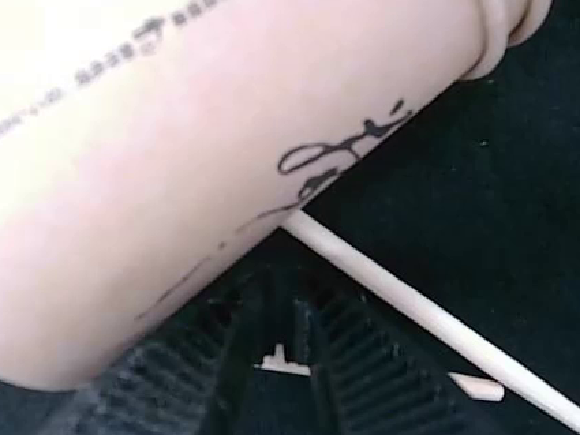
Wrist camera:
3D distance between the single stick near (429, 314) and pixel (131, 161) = 2.9 in
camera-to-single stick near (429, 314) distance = 5.3 in
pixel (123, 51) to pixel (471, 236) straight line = 3.4 in
